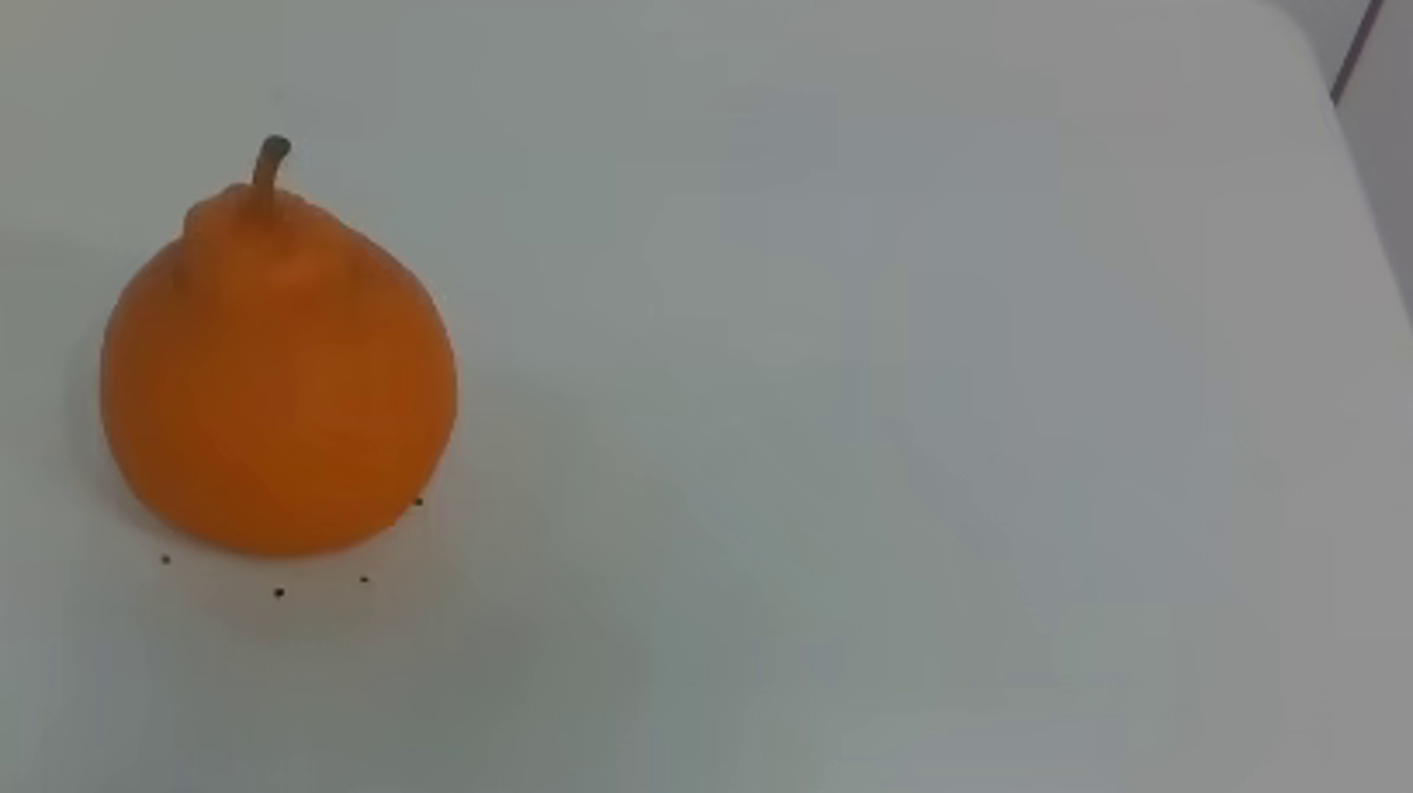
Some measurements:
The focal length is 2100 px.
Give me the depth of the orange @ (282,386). It's roughly 46.0 centimetres from the lens.
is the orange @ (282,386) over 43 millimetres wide yes
